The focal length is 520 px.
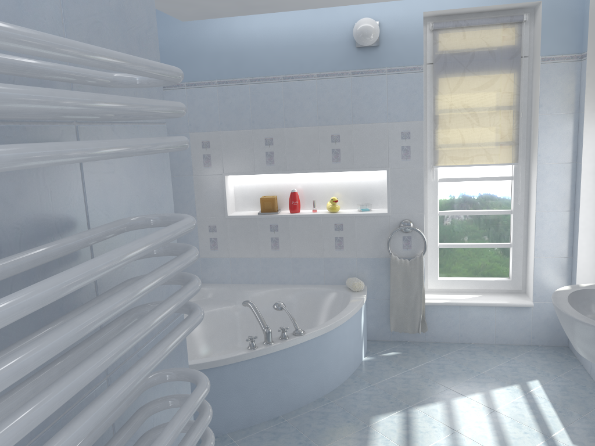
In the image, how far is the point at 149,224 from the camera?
0.67 m

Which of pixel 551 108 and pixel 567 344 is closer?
pixel 551 108

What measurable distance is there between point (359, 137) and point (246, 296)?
1.47 metres

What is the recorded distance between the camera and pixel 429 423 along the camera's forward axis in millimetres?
2878

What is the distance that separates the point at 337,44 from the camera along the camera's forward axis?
12.0 feet

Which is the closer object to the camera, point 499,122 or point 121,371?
point 121,371

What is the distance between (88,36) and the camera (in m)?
0.65

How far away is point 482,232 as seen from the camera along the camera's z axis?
3.91 meters

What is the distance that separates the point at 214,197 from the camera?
406 centimetres

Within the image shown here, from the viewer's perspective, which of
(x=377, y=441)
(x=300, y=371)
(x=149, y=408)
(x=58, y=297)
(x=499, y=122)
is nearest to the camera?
(x=58, y=297)

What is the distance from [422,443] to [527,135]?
2308 millimetres

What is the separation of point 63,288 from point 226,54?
371cm

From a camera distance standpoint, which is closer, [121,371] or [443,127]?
[121,371]

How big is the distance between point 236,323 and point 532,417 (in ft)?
6.77

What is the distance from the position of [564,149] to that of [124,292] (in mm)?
3663

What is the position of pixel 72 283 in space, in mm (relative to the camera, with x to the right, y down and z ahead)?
(-174, 46, 398)

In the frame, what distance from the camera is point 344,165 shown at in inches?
150

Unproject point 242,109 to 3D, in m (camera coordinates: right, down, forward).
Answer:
(-0.42, -0.86, 3.89)

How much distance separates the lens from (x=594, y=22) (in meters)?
3.25

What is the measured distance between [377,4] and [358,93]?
61cm

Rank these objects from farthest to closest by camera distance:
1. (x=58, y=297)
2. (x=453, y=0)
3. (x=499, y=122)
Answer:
(x=499, y=122) → (x=453, y=0) → (x=58, y=297)

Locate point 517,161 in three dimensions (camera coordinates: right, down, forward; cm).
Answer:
(160, -45, 374)

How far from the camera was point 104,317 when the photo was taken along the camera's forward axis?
44cm
